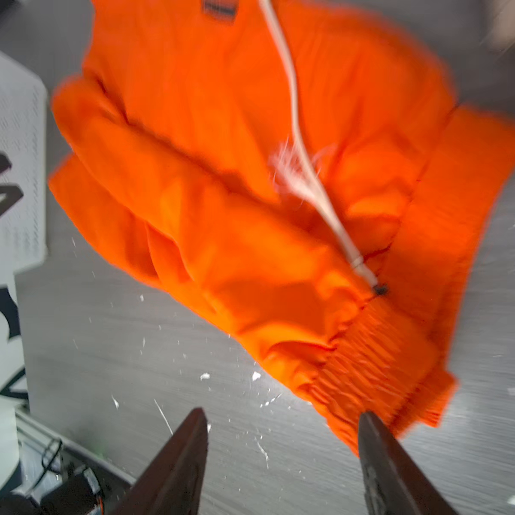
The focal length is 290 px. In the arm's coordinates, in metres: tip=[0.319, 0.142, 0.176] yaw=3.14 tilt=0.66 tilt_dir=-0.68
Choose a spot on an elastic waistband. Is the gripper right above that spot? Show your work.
Elastic waistband: pixel (375, 356)
Going straight down, the gripper lands at: (359, 339)
Gap right in the picture ≈ 0.010 m
Gap up in the picture ≈ -0.008 m
Picture right, in the arm's axes = (cos(yaw), sin(yaw)) = (cos(3.14), sin(3.14)) = (-1.000, 0.002)
Picture up, in the arm's axes = (-sin(yaw), cos(yaw)) = (-0.002, -1.000)
Move = gap right × picture right + gap up × picture up = 0.010 × (-1.000, 0.002) + (-0.008) × (-0.002, -1.000) = (-0.010, 0.008) m
Goal = tip + move = (0.319, 0.142) + (-0.010, 0.008) = (0.309, 0.150) m
Distance to move = √((-0.010)² + 0.008²) = 0.013 m
Lined up (within 0.02 m)? 0.013 < 0.02, so yes
